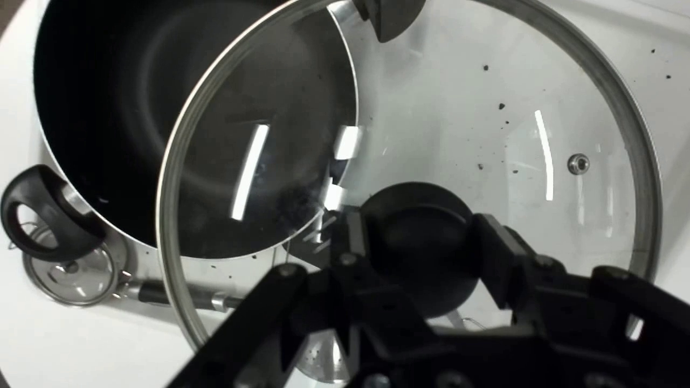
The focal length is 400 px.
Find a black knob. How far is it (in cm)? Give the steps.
Position in the image: (420, 215)
Edges: (413, 182), (431, 317)
Span in the image = sqrt((431 - 413)**2 + (317 - 182)**2) = 136 px
True span ~ 5.6 cm
Distance = focal length * true span / span in the image = 400 * 5.6 / 136 = 16.5 cm
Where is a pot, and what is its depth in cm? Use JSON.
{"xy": [108, 108], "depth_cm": 38.1}
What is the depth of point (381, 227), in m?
0.158
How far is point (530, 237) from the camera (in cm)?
42.5
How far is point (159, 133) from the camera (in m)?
0.416
